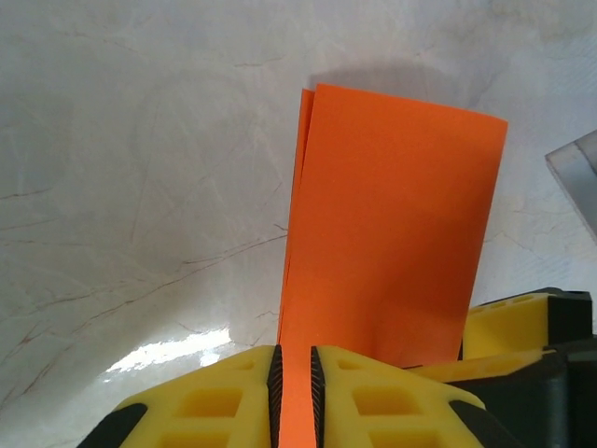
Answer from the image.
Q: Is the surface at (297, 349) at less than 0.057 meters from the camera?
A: no
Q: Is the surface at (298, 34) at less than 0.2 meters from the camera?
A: yes
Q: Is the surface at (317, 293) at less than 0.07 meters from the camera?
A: no
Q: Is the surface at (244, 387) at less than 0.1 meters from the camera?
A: yes
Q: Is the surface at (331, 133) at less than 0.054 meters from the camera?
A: no
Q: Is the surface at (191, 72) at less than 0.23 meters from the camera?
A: yes
